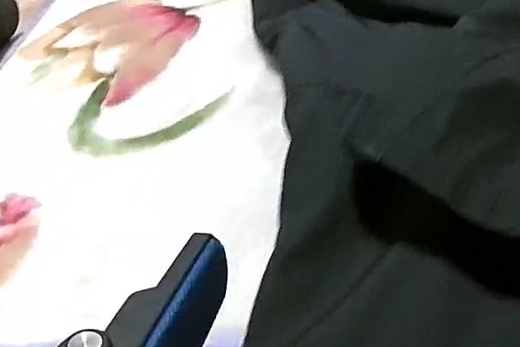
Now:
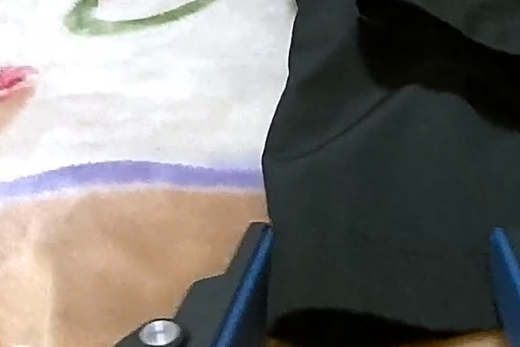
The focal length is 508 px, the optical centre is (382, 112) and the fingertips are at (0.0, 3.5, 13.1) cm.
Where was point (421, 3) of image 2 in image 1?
[406, 170]
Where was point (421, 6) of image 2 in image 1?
[407, 174]
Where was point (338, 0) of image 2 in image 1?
[329, 135]
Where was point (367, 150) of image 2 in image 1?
[343, 344]
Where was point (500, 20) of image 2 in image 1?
[495, 176]
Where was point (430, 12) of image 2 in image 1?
[416, 181]
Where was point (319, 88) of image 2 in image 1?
[304, 260]
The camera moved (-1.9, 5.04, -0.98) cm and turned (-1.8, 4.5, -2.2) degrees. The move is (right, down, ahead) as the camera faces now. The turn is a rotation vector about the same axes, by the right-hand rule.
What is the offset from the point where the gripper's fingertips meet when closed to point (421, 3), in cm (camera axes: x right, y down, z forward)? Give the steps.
In image 1: (406, 170)
Lens distortion: small
Corrected for the turn = (406, 170) rotated by (1.8, -4.5, 2.2) degrees = (364, 154)
Shift in y = 154 - 3 = 151 px
Pixels from centre = 154 - 112 = 42 px
Depth = (focal length × move down - pixels from centre × move ahead) / shift = (508 × 5.04 - 42 × (-0.98)) / 151 = (2560.32 - (-41.16)) / 151 = 2601.48 / 151 = 17.2 cm
Right of the camera = (x - centre x) × depth / focal length = (421 - 382) × 17.2 / 508 = 1.3 cm
Down from the camera = (y - centre y) × depth / focal length = (3 - 112) × 17.2 / 508 = -3.7 cm
From the fingertips = (right, down, depth) - fingertips = (1.3, -3.7, 17.2) - (0.0, 3.5, 13.1) = (1.3, -7.2, 4.1) cm
If I closed now, would that point be between the fingertips? no
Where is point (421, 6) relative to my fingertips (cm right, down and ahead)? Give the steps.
In image 1: (407, 174)
Lens distortion: small
Corrected for the turn = (407, 174) rotated by (1.8, -4.5, 2.2) degrees = (365, 158)
Shift in y = 158 - 6 = 152 px
Pixels from centre = 158 - 112 = 46 px
Depth = (focal length × move down - pixels from centre × move ahead) / shift = (508 × 5.04 - 46 × (-0.98)) / 152 = (2560.32 - (-45.08)) / 152 = 2605.4 / 152 = 17.1 cm
Right of the camera = (x - centre x) × depth / focal length = (421 - 382) × 17.1 / 508 = 1.3 cm
Down from the camera = (y - centre y) × depth / focal length = (6 - 112) × 17.1 / 508 = -3.6 cm
From the fingertips = (right, down, depth) - fingertips = (1.3, -3.6, 17.1) - (0.0, 3.5, 13.1) = (1.3, -7.1, 4.0) cm
If I closed now, would that point be between the fingertips? no
